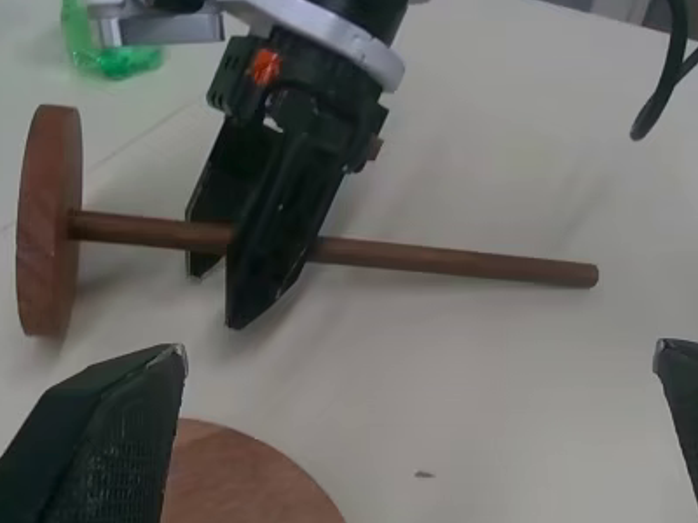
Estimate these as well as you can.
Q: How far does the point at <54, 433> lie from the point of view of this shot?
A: about 3 inches
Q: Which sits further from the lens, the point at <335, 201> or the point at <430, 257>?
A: the point at <335, 201>
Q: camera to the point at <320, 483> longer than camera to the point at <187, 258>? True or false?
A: false
